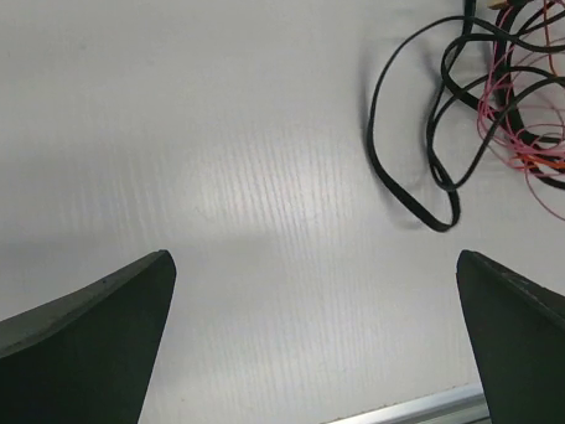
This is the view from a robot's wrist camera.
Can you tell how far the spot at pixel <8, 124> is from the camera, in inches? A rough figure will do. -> 10
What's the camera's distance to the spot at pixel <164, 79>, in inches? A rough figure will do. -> 11
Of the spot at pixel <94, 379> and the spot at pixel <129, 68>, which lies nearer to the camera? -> spot at pixel <94, 379>
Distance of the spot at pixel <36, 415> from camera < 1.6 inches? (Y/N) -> N.
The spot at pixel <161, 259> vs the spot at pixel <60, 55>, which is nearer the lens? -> spot at pixel <161, 259>
